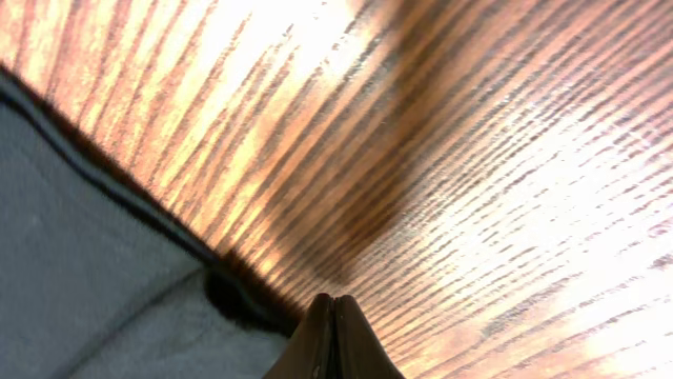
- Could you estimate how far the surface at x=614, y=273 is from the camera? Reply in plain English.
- 84 mm, roughly.
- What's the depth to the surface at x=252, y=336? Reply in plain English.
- Depth: 123 mm.
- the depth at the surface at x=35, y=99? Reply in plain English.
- Its depth is about 90 mm.
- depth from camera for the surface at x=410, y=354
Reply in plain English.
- About 114 mm from the camera.
